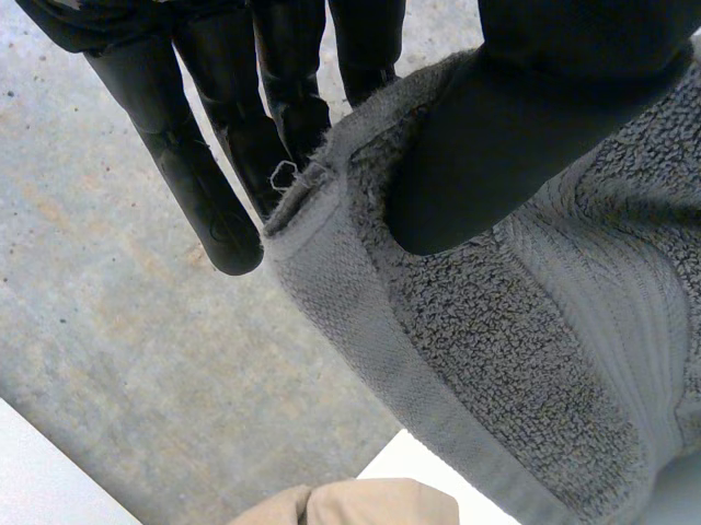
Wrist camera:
The depth of the point at (193, 502) is 62 cm.
Measured point to point, the point at (124, 190) and the point at (207, 329) are 23 cm apart.
The depth of the point at (133, 478) is 61 cm.
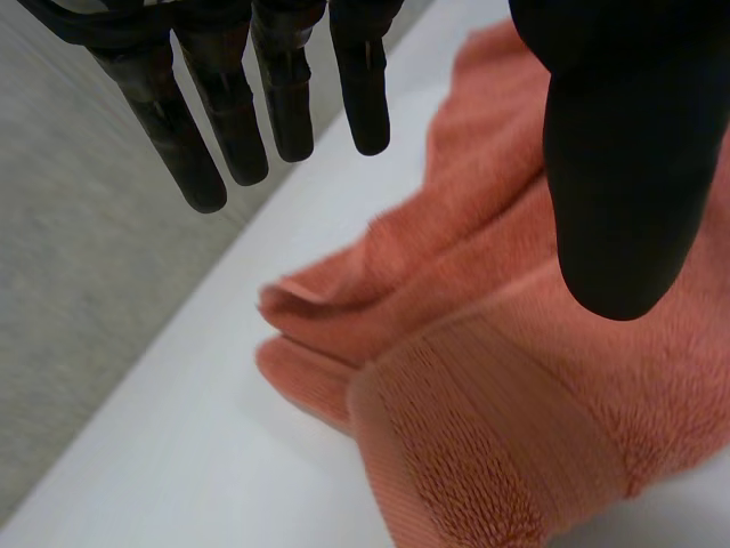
The depth of the point at (258, 380) is 36 cm.
Measured point to point, the point at (24, 174) and the point at (106, 341) are 22 cm apart.
The depth of the point at (24, 174) is 52 cm.
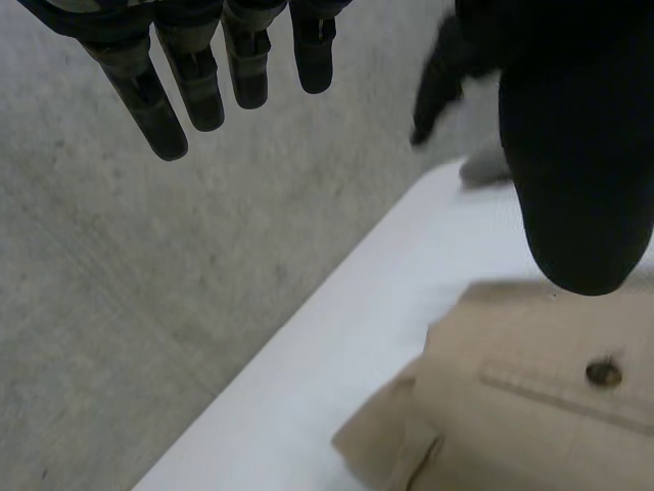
The depth of the point at (468, 281) is 45 cm.
Measured point to point, the point at (27, 225) and the point at (468, 281) are 56 cm apart.
The depth of the button at (603, 373) is 26 cm.
